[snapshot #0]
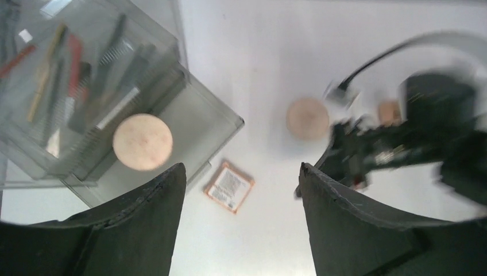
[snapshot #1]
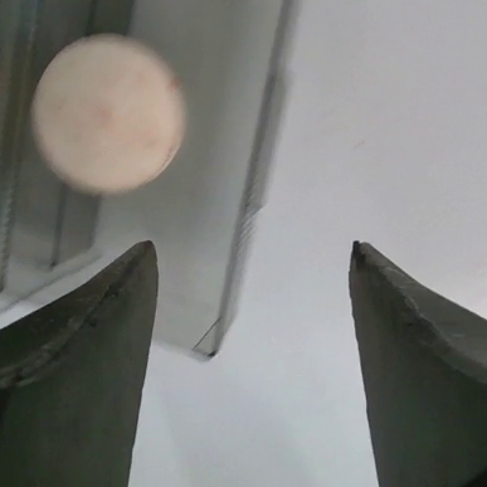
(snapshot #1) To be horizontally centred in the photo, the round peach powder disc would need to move right.
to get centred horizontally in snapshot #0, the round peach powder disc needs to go right.
